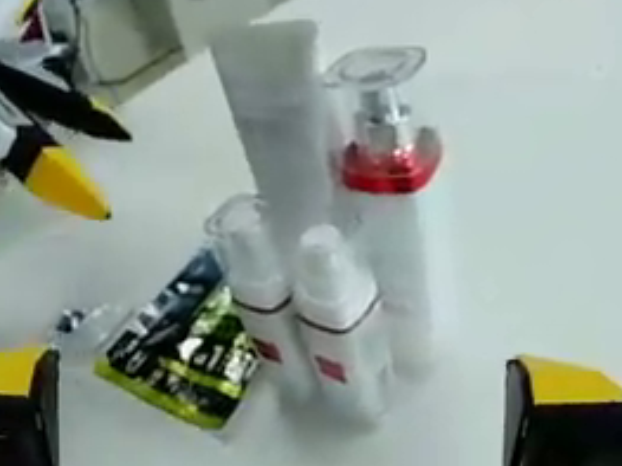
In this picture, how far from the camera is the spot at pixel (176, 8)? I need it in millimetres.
Approximately 2850 mm.
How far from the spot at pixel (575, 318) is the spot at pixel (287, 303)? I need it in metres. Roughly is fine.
Estimated: 0.17 m.
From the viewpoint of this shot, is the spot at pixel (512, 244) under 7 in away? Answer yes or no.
No
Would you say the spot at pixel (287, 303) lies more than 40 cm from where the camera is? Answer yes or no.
No
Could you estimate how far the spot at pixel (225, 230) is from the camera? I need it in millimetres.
The camera is 200 mm from the spot at pixel (225, 230).
